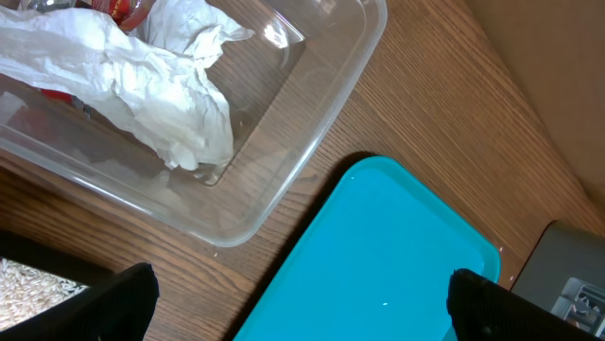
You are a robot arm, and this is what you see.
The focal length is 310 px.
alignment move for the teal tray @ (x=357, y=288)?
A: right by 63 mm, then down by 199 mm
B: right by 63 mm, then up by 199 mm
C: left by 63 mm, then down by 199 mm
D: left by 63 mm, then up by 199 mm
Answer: A: right by 63 mm, then down by 199 mm
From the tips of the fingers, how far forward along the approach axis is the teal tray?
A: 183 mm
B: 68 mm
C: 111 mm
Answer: A: 183 mm
